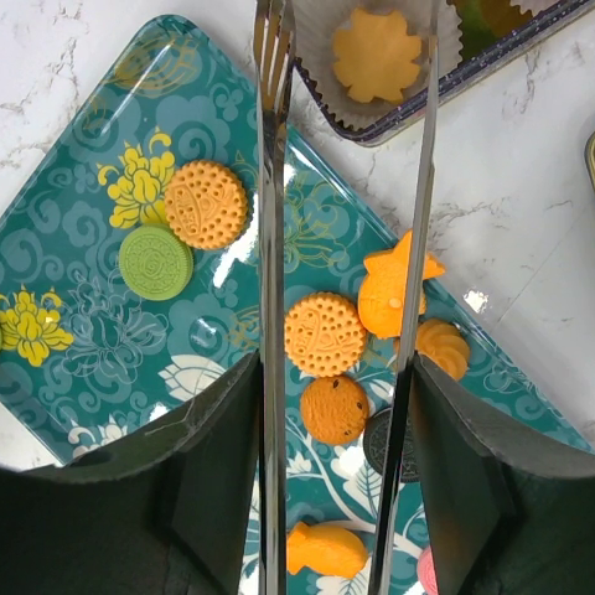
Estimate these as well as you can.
Toward the black disc, the ridged orange round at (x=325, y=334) must move in the image in this vertical direction: down.
With respect to the black disc, the fingertips show up on the left side of the frame.
